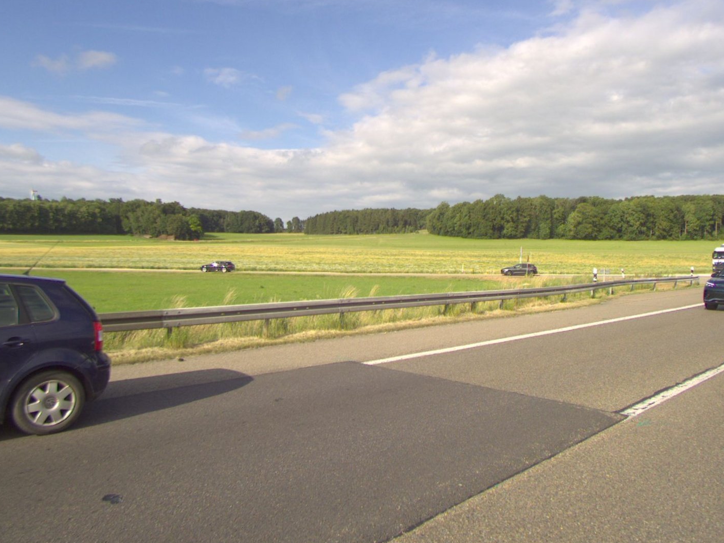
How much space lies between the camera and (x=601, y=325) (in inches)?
509

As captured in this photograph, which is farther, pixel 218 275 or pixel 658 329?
pixel 218 275

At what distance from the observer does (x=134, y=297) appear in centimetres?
3700

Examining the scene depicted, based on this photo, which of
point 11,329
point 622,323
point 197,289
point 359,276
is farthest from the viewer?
point 359,276

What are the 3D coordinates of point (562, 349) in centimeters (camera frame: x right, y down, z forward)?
(358, 134, 916)

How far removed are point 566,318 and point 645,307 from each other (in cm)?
531

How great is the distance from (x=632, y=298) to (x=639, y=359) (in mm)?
16720

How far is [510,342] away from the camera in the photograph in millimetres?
10175

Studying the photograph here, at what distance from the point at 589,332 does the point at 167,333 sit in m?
8.89

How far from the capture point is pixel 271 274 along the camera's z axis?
6492cm

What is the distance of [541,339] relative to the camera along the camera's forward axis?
10447 mm

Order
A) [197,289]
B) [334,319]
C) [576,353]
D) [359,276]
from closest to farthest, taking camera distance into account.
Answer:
1. [576,353]
2. [334,319]
3. [197,289]
4. [359,276]

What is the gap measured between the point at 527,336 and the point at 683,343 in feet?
9.42

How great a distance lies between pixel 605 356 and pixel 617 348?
108 cm

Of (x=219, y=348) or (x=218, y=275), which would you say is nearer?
(x=219, y=348)

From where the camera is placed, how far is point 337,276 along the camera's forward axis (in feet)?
207

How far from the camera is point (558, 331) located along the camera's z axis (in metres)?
11.8

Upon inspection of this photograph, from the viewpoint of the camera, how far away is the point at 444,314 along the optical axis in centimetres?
1424

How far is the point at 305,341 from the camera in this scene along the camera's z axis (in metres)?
10.2

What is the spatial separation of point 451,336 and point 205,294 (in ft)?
105

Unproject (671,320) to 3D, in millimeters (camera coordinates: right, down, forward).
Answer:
(8413, 1283, 13933)

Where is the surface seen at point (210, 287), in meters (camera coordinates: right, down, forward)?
(-14.18, 1.38, 47.70)

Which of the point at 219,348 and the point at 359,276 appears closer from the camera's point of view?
the point at 219,348
